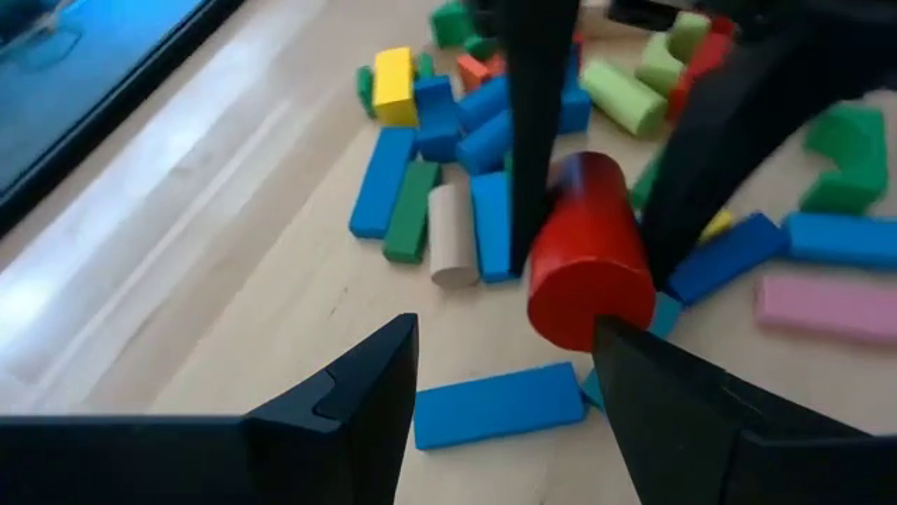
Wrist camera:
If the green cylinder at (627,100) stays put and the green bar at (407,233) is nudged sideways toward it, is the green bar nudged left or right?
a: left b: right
b
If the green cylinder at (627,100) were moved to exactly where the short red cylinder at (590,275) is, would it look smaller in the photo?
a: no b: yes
a
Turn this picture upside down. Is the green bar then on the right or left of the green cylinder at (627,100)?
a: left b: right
b
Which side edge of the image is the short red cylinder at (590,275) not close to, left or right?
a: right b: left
b
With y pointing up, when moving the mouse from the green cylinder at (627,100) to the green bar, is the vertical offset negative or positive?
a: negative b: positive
a
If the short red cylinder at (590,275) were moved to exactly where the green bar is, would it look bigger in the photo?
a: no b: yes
a
